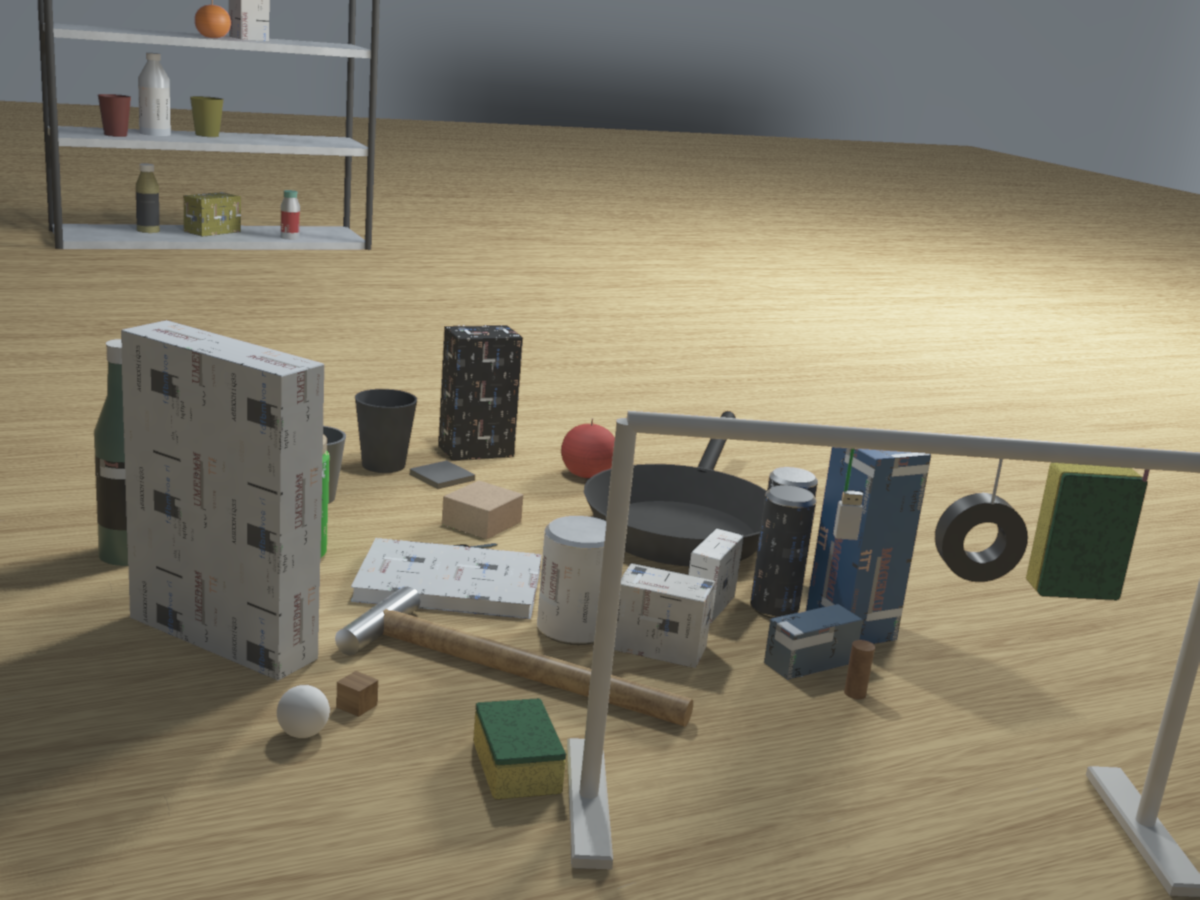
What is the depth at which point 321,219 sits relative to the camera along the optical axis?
329.8 cm

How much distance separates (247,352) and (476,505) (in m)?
0.435

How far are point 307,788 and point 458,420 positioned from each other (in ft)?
2.506

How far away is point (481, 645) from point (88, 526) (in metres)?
0.515

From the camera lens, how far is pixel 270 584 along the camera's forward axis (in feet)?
3.730

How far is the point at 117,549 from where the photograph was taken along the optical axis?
134.5cm

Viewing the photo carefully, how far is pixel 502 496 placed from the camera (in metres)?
1.532

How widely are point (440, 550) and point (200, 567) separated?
30.6 cm

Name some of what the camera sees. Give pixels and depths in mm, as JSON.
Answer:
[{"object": "box", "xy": [663, 615], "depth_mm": 1248}, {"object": "block", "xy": [357, 693], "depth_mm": 1113}]

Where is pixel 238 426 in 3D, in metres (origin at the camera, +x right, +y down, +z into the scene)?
(-0.308, -0.020, 1.109)

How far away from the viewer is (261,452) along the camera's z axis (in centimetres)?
110.2

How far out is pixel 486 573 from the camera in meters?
1.374

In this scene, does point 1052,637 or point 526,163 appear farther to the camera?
point 526,163

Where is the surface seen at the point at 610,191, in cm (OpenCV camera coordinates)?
(3.4, -84.1, 423.0)

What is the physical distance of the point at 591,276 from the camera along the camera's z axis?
2940 mm

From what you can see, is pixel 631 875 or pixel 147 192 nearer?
pixel 631 875

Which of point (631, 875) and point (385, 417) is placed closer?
point (631, 875)

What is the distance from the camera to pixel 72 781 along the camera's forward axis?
3.270 ft
